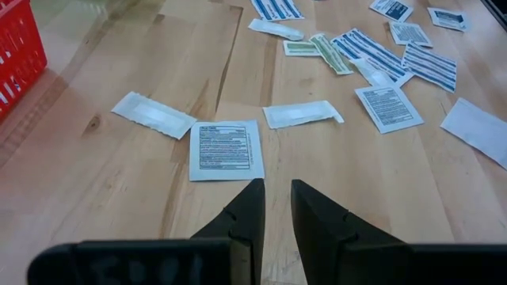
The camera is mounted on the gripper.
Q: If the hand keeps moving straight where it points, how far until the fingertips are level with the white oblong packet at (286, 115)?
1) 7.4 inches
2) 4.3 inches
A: 2
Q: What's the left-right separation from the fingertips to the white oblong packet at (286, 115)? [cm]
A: 1.5 centimeters right
